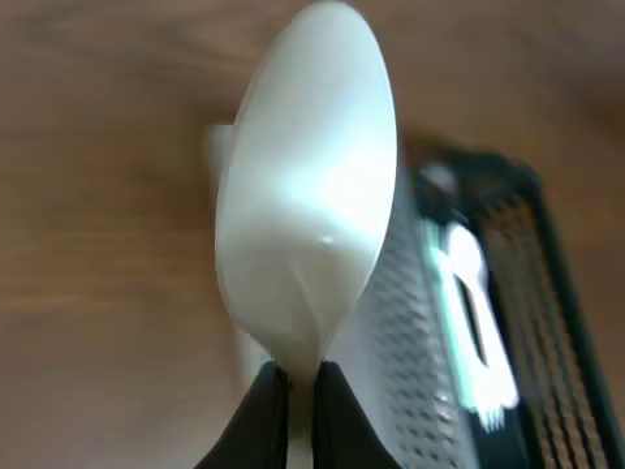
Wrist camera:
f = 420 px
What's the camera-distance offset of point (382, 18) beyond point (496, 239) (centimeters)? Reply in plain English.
Just about 8.9 cm.
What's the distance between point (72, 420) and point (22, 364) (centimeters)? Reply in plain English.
Around 5.1 cm.
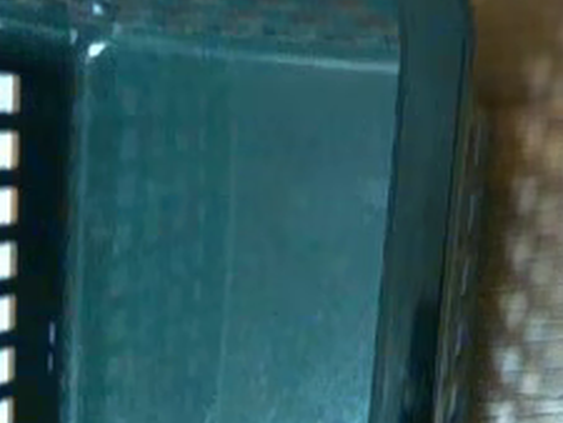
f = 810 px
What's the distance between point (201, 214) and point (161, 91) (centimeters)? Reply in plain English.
Around 2.9 cm.
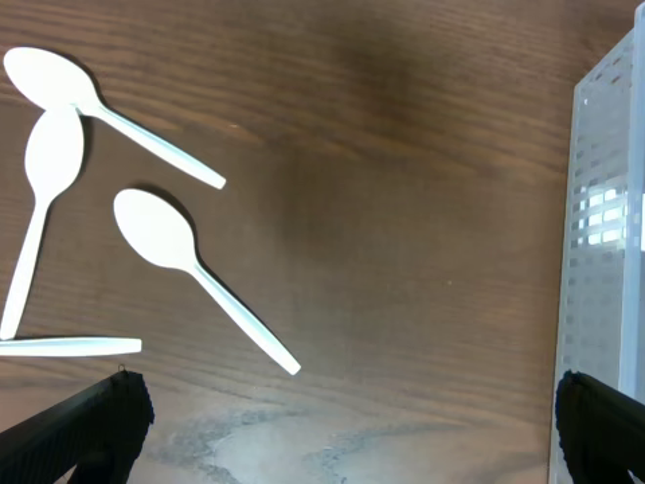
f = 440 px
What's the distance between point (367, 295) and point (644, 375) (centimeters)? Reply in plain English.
Around 21.4 cm.
